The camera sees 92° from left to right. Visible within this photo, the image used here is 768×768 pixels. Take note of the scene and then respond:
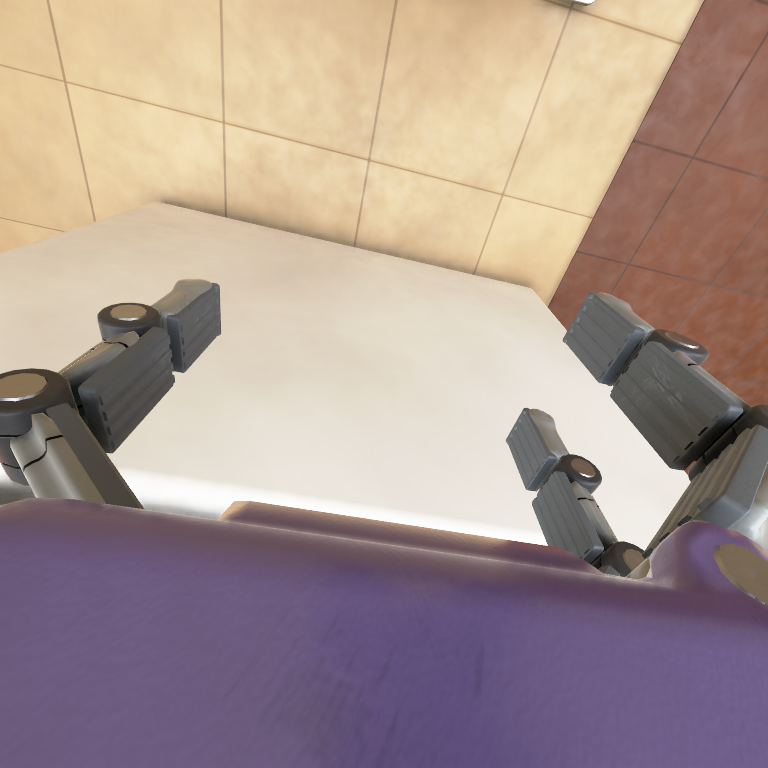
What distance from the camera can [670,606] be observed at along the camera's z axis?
3.4 cm

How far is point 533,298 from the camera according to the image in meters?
0.912

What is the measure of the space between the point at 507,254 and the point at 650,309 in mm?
442

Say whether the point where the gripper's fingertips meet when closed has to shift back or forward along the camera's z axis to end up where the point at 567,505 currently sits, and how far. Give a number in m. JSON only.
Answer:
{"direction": "back", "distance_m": 0.023}

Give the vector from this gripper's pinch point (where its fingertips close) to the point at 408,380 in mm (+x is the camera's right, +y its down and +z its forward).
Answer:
(31, 11, 349)

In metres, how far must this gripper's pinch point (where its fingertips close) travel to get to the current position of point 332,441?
0.247

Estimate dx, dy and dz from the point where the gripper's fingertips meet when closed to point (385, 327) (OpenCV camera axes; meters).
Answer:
(0.000, -0.076, 0.461)

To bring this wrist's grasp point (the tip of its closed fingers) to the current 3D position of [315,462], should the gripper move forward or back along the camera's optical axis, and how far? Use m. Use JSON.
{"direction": "forward", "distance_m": 0.202}

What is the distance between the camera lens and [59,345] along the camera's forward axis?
401 mm

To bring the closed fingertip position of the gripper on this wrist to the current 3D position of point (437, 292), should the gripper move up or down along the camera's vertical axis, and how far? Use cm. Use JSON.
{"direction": "up", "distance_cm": 18.0}

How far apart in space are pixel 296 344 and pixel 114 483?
45.5 cm

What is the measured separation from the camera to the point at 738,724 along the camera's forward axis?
27mm

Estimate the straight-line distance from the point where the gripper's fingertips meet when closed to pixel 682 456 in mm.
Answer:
96

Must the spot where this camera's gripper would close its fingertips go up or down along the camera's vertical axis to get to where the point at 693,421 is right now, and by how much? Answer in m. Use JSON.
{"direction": "down", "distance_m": 0.025}

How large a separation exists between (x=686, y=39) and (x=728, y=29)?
2.87 inches

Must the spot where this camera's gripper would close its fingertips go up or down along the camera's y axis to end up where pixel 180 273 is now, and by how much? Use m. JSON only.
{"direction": "up", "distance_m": 0.163}

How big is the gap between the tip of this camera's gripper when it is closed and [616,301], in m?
0.080

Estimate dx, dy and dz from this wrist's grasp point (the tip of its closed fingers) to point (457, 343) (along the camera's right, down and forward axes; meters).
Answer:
(0.120, -0.051, 0.472)

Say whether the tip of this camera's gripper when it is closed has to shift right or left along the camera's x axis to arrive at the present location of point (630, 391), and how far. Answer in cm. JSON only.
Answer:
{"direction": "right", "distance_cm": 6.8}

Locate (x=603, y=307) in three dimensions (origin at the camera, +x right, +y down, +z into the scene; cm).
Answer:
(7.3, -2.5, 12.3)
